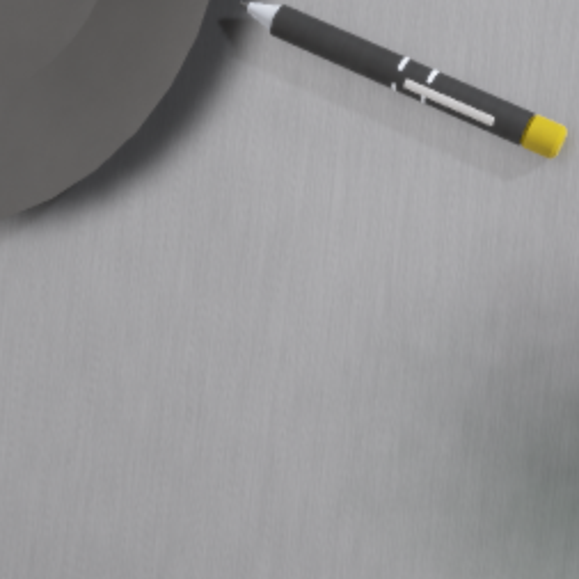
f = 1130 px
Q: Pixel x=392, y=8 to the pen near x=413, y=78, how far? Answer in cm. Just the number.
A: 2.2
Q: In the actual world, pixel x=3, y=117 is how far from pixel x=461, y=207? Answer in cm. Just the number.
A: 12.2
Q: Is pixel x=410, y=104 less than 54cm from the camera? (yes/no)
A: Yes.
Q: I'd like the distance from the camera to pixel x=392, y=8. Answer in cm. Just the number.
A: 27.0
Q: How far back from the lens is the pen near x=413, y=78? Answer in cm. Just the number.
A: 26.1
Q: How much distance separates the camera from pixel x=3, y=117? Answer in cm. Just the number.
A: 29.5
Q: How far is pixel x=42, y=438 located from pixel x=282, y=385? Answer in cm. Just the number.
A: 6.9
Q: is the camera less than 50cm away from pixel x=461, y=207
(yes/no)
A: Yes.
